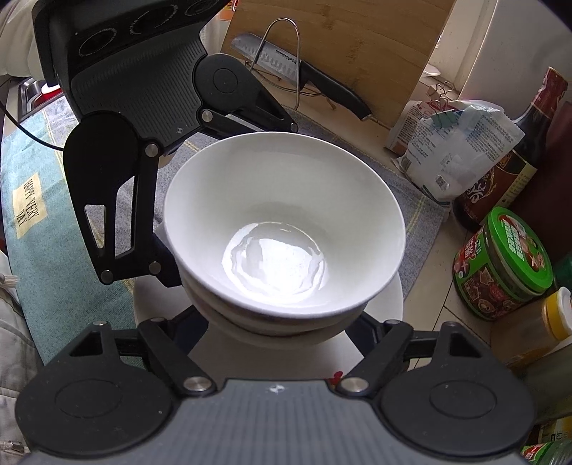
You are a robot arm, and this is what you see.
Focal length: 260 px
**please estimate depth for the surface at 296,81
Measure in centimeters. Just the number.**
34.3

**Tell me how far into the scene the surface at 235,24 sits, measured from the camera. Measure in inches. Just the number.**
14.2

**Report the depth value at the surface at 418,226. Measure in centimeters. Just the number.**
27.0

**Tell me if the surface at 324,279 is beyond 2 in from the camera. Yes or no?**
Yes.

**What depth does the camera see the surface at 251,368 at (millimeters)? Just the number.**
157

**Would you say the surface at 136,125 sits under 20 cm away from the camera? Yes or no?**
Yes.

